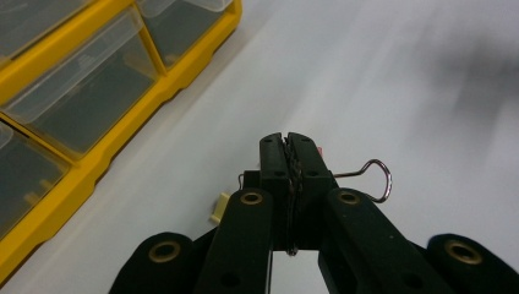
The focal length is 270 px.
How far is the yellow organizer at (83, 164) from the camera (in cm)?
21.6
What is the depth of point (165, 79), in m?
0.278
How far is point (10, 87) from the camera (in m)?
0.160
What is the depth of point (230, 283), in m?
0.051
